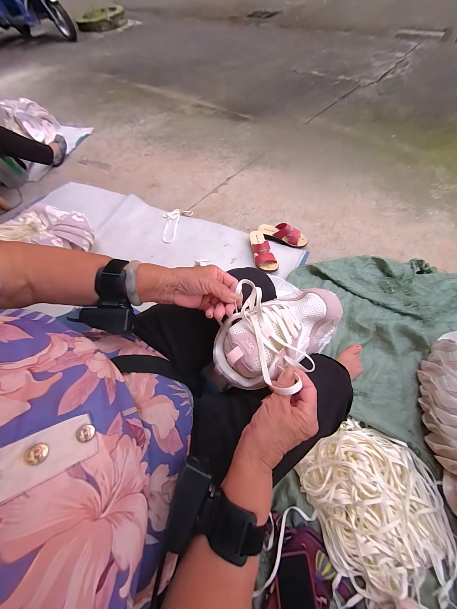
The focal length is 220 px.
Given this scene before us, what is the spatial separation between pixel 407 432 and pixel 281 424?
618mm

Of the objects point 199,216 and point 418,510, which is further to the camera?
point 199,216

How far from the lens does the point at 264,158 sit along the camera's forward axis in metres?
1.343

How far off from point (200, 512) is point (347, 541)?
528 millimetres

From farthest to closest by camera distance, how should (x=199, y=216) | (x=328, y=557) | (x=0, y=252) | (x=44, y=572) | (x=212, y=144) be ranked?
(x=212, y=144) → (x=199, y=216) → (x=328, y=557) → (x=0, y=252) → (x=44, y=572)

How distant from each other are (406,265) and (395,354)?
388 mm

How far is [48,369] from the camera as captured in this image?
0.196 m

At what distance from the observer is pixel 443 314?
74.5 centimetres

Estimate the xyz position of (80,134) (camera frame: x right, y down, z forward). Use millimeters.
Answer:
(-1117, -1305, 1684)

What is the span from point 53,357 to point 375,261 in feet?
3.363

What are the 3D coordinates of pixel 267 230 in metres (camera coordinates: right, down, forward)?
(0.188, -0.356, 1.012)

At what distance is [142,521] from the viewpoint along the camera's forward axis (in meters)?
0.198

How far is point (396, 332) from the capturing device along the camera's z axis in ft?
2.370

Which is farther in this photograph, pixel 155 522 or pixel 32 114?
pixel 32 114

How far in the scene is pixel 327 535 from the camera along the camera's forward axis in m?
0.534

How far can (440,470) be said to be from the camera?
1.861ft

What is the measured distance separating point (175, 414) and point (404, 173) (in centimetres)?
163.0

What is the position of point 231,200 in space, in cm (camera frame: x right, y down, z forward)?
(2.2, -58.5, 120.1)

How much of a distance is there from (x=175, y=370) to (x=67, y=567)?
23.1 centimetres

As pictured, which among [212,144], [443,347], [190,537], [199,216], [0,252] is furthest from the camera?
[212,144]

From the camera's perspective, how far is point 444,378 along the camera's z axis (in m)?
0.581

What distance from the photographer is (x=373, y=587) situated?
48.1 cm

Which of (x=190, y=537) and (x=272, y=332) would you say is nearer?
(x=190, y=537)
